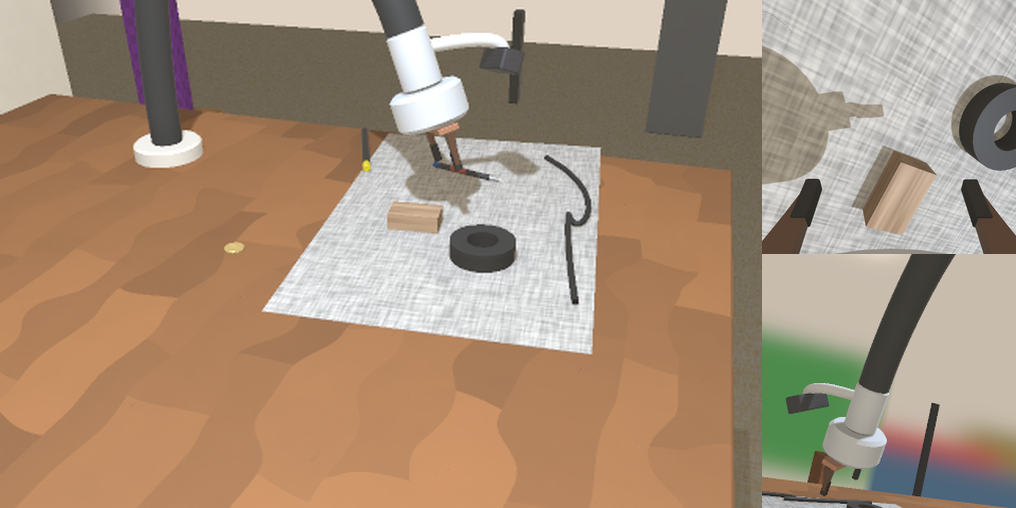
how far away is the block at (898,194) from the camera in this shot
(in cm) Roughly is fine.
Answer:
I'd estimate 16 cm.
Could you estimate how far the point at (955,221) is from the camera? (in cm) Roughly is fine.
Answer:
Somewhere near 21 cm.
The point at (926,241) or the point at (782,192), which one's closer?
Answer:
It's the point at (782,192).
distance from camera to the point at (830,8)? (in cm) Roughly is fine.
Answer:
I'd estimate 13 cm.
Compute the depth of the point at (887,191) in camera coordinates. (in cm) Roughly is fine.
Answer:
15 cm.
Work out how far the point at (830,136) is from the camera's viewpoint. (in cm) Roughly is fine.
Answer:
Depth: 15 cm.
